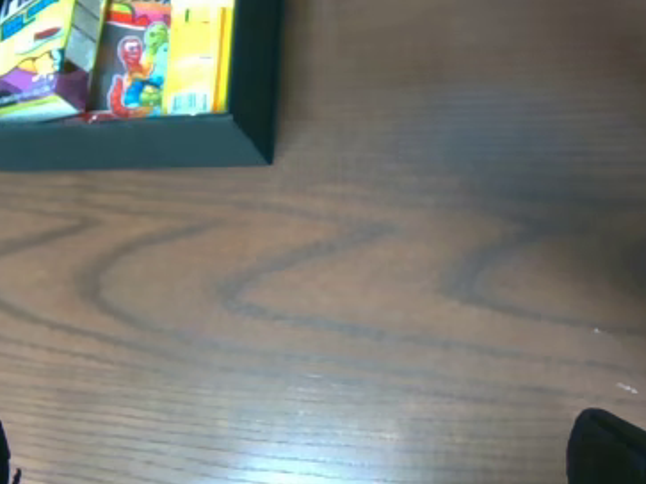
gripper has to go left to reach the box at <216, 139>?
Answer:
yes
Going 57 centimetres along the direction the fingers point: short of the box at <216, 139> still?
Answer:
no
